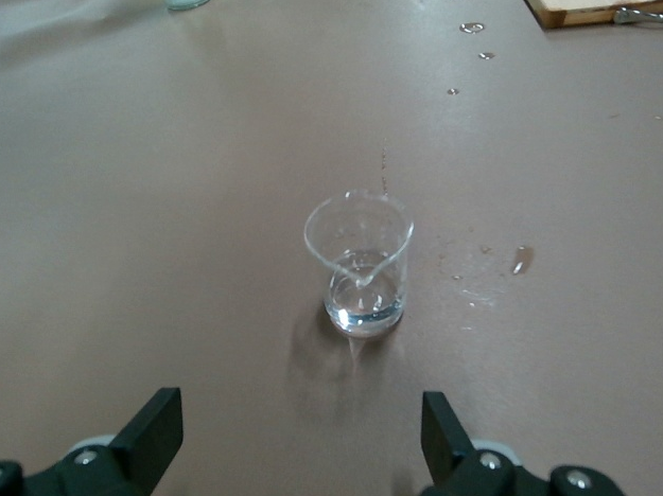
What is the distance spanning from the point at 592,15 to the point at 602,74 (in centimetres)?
9.5

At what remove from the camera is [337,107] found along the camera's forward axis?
35.7 centimetres

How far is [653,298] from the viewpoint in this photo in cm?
20.4

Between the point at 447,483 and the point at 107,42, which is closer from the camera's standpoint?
the point at 447,483

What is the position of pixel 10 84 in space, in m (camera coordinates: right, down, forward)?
(-0.377, -0.192, 0.479)

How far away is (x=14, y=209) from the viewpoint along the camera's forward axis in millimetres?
320

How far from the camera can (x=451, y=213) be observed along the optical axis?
0.26 metres

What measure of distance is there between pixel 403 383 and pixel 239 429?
7.9 centimetres

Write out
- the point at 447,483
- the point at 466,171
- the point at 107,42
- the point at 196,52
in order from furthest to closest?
the point at 107,42 > the point at 196,52 > the point at 466,171 > the point at 447,483

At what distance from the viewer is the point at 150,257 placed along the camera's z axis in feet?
0.88

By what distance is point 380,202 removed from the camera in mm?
273

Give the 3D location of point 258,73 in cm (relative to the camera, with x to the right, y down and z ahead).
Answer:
(-7.5, -17.8, 41.8)

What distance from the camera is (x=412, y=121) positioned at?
1.082 feet

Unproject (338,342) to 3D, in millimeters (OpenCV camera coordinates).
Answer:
(4, 49, 210)

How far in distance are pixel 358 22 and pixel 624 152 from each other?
323 millimetres

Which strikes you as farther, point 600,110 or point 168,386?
point 600,110

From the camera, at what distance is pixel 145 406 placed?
0.435 ft

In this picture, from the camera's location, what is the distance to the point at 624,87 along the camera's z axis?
32.5 cm

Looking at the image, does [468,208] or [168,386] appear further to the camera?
[468,208]

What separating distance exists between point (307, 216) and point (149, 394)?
0.456 ft

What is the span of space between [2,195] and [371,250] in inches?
12.18

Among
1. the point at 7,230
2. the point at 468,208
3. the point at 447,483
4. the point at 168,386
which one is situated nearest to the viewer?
the point at 447,483

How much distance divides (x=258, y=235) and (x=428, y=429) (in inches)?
6.56
